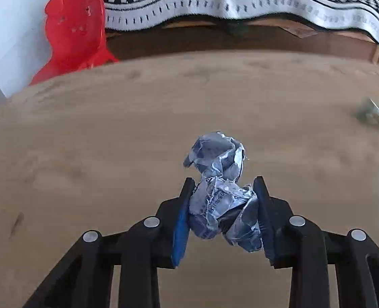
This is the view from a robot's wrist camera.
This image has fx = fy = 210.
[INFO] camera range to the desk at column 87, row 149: 22.9 centimetres
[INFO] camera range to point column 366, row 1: 46.5 centimetres
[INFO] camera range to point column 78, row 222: 18.2 centimetres
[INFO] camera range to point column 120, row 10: 67.9 centimetres
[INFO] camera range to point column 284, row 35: 112.3 centimetres
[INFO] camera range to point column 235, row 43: 110.0 centimetres
